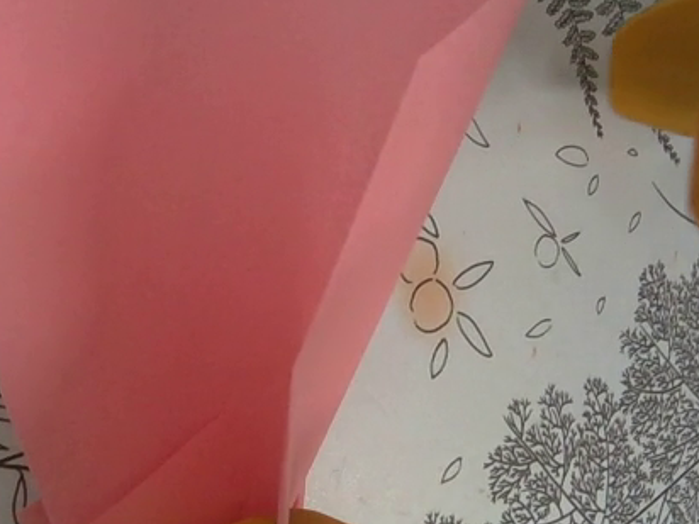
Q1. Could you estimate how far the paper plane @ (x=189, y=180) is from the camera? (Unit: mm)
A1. I'd estimate 85 mm.

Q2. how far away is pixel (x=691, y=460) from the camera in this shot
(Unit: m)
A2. It's about 0.160 m away.

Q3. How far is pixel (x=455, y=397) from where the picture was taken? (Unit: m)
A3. Roughly 0.117 m from the viewpoint.

